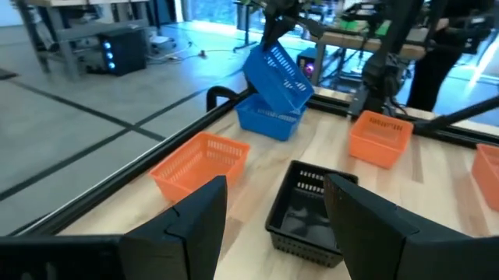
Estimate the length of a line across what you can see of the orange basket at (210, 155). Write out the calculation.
Physical size ≈ 16.6 cm
Edges: (163, 196), (239, 142)
Size in the image = √((239 − 163)² + (196 − 142)²) = 93 px
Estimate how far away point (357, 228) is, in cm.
7.8
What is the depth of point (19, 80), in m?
2.910
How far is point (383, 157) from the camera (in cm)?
51.9
